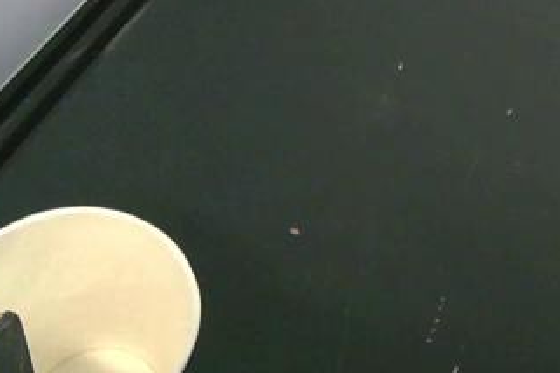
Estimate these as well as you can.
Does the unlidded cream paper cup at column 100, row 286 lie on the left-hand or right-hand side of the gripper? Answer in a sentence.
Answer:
Horizontally, the unlidded cream paper cup at column 100, row 286 is offset from the gripper to the left.
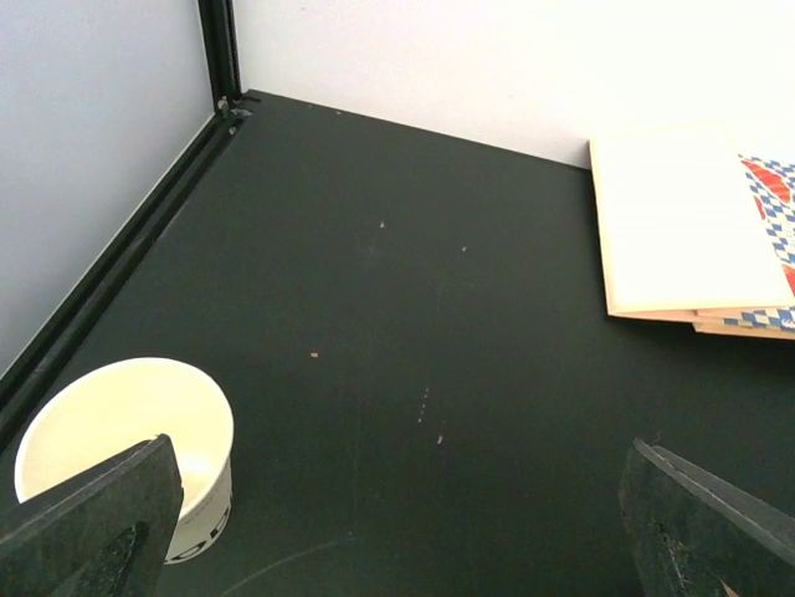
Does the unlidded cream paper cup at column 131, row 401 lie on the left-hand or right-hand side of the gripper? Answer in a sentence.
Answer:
Horizontally, the unlidded cream paper cup at column 131, row 401 is offset from the gripper to the left.
